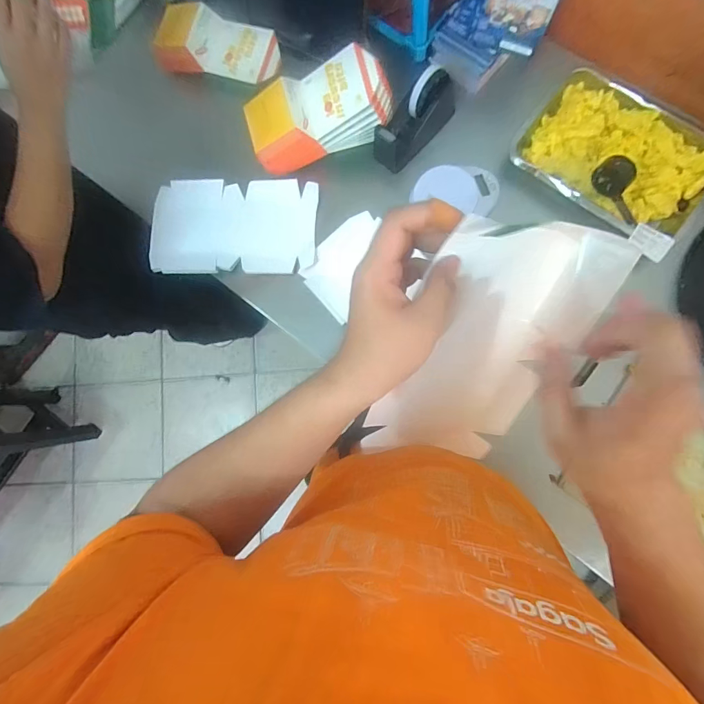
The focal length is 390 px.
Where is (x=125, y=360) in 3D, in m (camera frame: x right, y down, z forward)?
(-0.964, 0.034, 1.675)

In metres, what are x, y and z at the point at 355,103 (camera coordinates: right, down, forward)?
(0.006, -0.399, 0.632)

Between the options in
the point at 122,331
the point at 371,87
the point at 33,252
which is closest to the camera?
the point at 33,252

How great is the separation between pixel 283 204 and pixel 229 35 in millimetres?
343

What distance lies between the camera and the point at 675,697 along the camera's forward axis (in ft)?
0.70

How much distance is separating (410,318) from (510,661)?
8.13 inches

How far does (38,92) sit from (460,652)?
0.73m

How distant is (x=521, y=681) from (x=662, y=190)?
730mm

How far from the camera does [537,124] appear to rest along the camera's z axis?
0.67 meters

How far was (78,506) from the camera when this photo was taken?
1.63 meters

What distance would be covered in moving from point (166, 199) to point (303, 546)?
28.47 inches

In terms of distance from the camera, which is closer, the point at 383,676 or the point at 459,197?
the point at 383,676

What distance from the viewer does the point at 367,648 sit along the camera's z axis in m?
0.19

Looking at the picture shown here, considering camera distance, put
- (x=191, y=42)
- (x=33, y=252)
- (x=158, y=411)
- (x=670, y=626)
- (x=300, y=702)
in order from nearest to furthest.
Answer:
(x=300, y=702), (x=670, y=626), (x=33, y=252), (x=191, y=42), (x=158, y=411)

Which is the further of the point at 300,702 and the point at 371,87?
the point at 371,87

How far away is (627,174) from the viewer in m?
0.60

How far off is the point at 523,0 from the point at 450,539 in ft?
2.58

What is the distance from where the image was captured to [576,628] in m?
0.24

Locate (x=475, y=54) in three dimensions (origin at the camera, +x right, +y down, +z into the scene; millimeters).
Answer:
(200, -482, 638)

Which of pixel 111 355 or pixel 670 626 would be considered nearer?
pixel 670 626

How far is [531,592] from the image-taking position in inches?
10.60

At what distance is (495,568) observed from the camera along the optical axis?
28.8 centimetres

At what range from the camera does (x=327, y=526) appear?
0.29 metres
